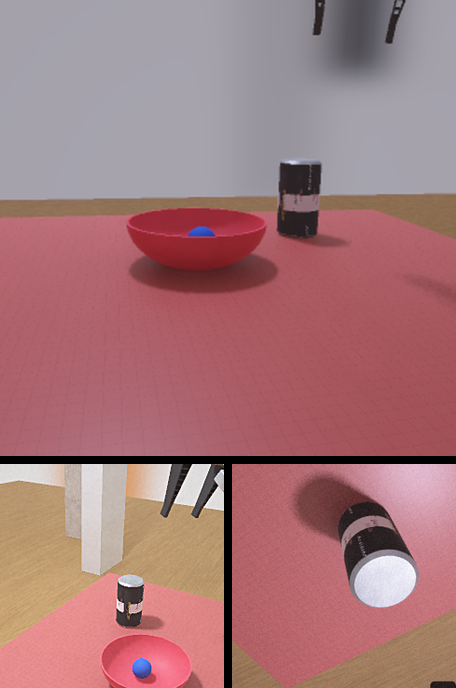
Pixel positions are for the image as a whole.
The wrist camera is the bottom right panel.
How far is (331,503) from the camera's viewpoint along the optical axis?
1.292ft

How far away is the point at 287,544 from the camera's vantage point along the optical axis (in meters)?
0.42

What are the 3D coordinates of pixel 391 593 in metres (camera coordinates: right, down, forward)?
(0.045, 0.017, 0.322)

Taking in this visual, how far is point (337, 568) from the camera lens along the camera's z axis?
1.461 ft

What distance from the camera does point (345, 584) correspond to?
0.46 metres

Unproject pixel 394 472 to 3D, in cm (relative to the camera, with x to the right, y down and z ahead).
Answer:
(5.8, -11.7, 38.1)

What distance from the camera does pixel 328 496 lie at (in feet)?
1.27

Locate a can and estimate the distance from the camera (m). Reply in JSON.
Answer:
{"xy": [376, 556], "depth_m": 0.298}

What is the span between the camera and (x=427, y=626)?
1437 millimetres

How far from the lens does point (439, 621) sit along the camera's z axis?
143.1cm

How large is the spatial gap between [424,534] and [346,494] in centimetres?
11.5

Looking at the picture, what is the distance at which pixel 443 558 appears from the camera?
0.46 metres
